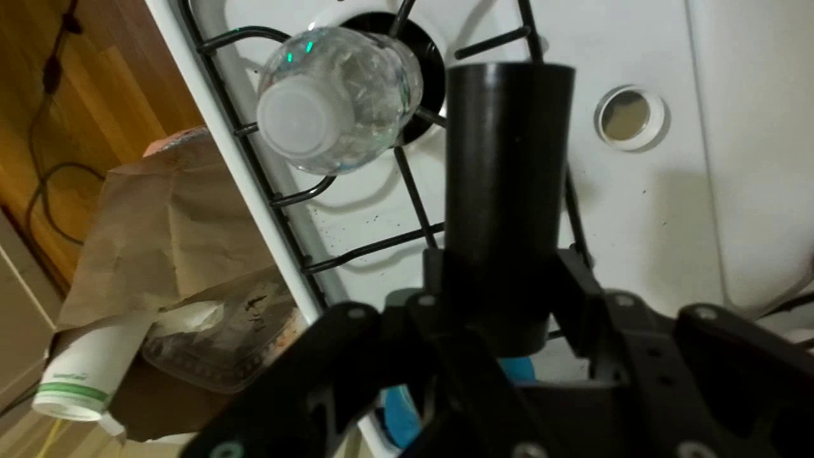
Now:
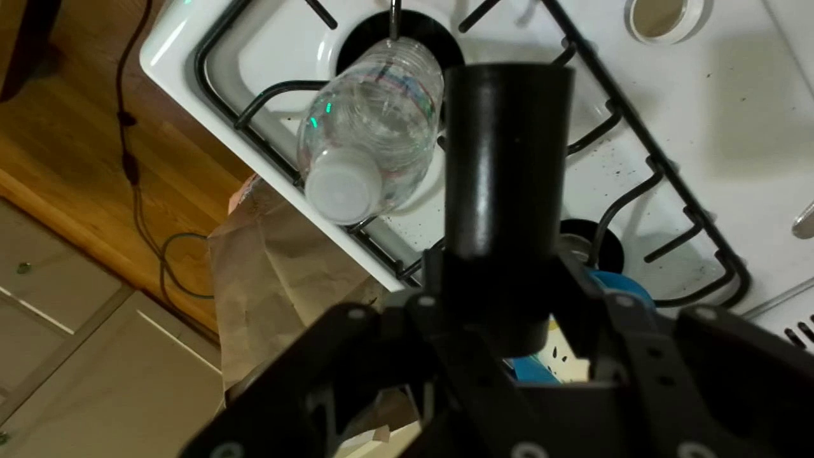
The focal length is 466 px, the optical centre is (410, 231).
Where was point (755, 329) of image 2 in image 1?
on the gripper
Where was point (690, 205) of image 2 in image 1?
hidden
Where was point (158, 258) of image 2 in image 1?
[38, 180]
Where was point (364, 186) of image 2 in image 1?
[324, 120]
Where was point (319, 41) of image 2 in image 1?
[320, 9]
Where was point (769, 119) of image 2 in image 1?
[678, 249]
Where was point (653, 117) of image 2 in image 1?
[588, 208]
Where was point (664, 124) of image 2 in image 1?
[594, 219]
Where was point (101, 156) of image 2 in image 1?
[23, 48]
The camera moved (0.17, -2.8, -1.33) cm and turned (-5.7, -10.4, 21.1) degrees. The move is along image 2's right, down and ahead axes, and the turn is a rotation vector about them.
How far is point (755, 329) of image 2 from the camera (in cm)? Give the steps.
Same point in image 1: it moves with the camera, so can't triangulate
Estimated depth ~ 11.3 cm
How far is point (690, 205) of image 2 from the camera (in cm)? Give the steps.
Same point in image 1: hidden, so can't triangulate
Estimated depth ~ 37.3 cm
